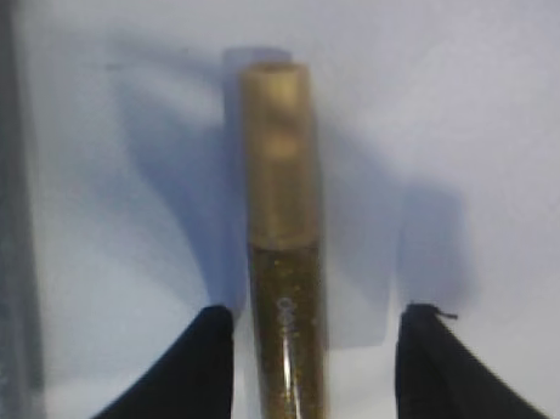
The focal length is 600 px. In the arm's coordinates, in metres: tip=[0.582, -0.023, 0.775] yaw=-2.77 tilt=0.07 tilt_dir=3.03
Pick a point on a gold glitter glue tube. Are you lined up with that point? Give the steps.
Gold glitter glue tube: at (282, 283)
Going straight down, the gripper lands at: (315, 347)
Error right in the image ~ -0.007 m
Error up in the image ~ 0.018 m
Image right, in the arm's axes = (cos(yaw), sin(yaw)) = (cos(-2.77), sin(-2.77)) = (-0.932, -0.363)
Image up, in the arm's axes = (-sin(yaw), cos(yaw)) = (0.363, -0.932)
Move = error right * image right + error up * image up = -0.007 * (-0.932, -0.363) + 0.018 * (0.363, -0.932) = (0.013, -0.014) m
New position = tip + move = (0.582, -0.023) + (0.013, -0.014) = (0.595, -0.037) m
Distance to move = sqrt(0.013**2 + (-0.014)**2) = 0.019 m
Lined up (within 0.02 m)? 0.019 < 0.02, so yes
